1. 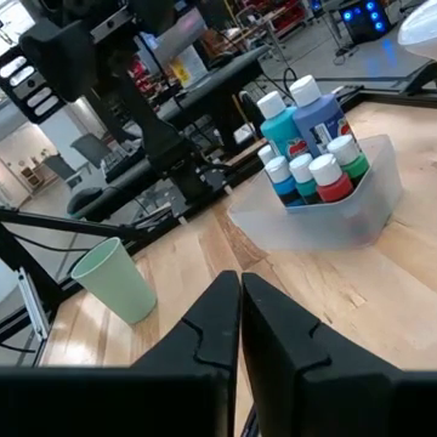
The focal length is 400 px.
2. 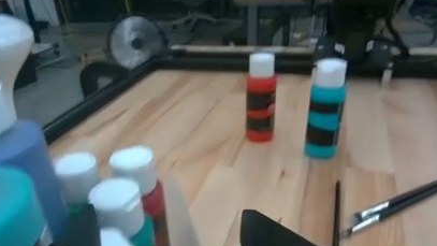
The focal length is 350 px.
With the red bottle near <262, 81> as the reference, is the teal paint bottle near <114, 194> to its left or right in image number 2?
Left
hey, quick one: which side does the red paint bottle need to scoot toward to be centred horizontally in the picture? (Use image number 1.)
Left
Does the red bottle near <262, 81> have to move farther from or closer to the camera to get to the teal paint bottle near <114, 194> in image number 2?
Closer
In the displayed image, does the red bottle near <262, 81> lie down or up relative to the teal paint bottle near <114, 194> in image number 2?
Up
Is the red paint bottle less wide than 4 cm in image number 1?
Yes
